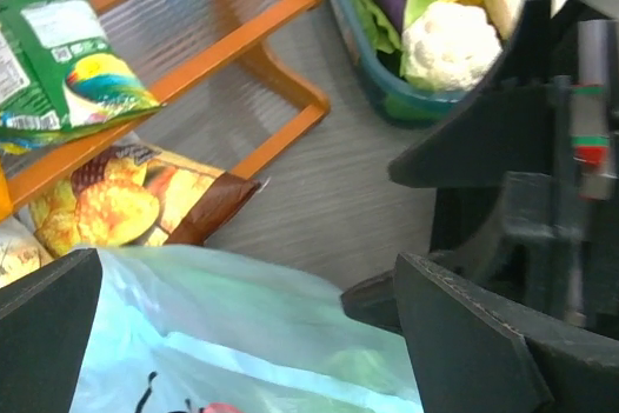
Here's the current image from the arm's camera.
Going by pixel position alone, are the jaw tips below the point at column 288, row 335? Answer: no
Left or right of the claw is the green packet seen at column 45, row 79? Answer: left
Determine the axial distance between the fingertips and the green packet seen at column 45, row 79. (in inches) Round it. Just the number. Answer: 9
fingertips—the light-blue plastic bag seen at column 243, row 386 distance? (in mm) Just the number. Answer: 201
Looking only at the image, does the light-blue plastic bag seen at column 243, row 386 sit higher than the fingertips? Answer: no
